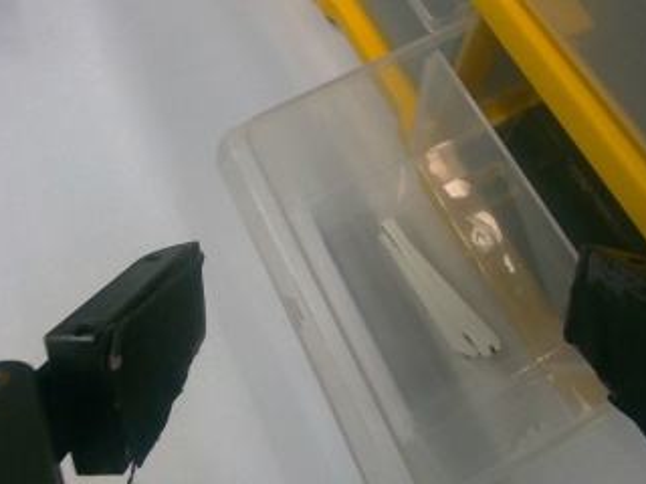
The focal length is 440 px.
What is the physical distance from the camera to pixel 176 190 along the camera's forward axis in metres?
0.244

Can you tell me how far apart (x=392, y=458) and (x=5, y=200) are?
0.808 feet

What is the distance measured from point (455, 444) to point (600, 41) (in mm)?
172

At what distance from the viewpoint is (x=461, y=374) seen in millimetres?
208

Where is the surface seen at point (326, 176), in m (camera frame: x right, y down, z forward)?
(0.002, -0.036, 0.242)

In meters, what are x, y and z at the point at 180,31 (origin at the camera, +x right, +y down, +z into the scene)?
(-0.088, -0.131, 0.275)

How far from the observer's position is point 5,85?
271mm

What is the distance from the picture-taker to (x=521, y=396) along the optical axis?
20.3 cm

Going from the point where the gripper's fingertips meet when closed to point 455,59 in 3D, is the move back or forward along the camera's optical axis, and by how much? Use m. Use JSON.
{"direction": "forward", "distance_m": 0.039}

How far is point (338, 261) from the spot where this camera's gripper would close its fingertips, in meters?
0.116

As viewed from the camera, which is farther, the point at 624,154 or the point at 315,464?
the point at 315,464

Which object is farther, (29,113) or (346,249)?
(29,113)

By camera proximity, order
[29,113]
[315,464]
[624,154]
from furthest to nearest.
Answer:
[29,113]
[315,464]
[624,154]

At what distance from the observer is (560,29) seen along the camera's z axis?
0.115 m

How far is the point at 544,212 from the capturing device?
12.5cm

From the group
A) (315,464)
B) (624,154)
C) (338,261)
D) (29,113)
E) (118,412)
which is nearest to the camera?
(118,412)

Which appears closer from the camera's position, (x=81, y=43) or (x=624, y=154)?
(x=624, y=154)

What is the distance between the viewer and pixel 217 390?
0.699 ft

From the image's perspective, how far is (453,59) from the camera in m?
0.150

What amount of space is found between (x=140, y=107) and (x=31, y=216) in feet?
0.279

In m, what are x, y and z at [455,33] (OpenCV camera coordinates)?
(0.043, -0.069, 0.142)

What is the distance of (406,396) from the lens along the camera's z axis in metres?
0.207

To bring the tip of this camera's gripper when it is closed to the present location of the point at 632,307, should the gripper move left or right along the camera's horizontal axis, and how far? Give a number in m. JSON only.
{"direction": "right", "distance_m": 0.039}

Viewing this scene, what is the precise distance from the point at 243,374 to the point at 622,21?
19.6 cm

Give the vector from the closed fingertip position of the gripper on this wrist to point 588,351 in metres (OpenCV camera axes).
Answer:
(0.038, 0.015, -0.029)

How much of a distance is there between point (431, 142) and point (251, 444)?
16.3 centimetres

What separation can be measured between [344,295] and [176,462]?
0.361 ft
